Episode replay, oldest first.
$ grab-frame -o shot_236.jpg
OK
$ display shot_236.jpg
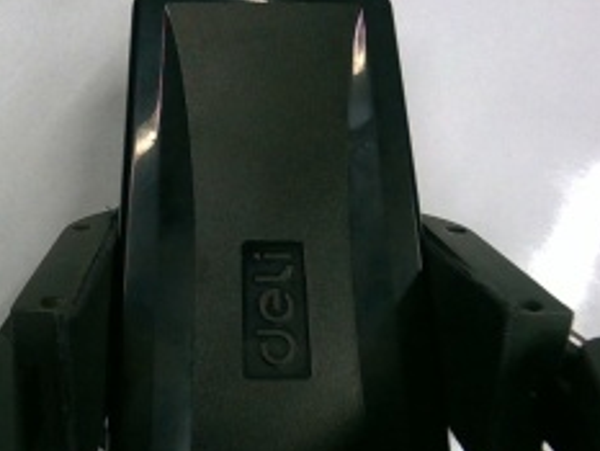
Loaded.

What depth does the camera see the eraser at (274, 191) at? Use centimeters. 8.4
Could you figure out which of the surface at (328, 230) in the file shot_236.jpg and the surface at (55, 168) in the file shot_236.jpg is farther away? surface at (55, 168) in the file shot_236.jpg
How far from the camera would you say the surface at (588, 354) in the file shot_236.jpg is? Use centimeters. 6.9
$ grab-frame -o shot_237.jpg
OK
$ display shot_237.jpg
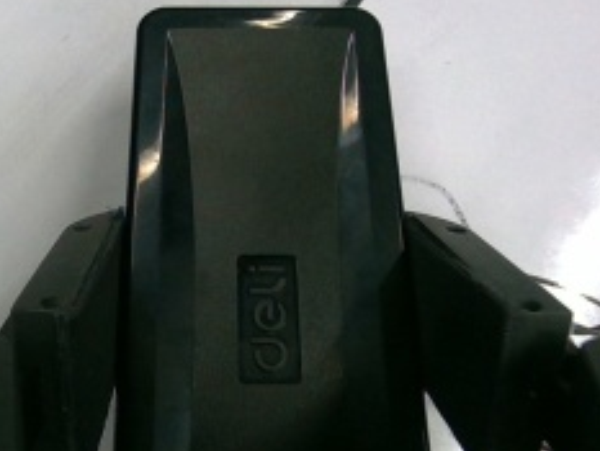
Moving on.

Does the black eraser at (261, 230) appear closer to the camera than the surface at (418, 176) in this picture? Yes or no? yes
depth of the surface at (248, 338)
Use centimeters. 7.8
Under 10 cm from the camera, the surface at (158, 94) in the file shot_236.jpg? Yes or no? yes
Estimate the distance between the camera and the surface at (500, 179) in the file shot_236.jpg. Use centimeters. 13.5
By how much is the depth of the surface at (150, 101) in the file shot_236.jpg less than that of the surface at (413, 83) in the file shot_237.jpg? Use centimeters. 6.3
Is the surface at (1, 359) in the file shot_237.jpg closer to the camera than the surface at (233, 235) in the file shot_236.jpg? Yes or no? yes
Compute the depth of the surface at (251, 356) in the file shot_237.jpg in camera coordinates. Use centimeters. 7.8
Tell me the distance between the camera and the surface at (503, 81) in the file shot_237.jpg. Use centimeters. 15.3
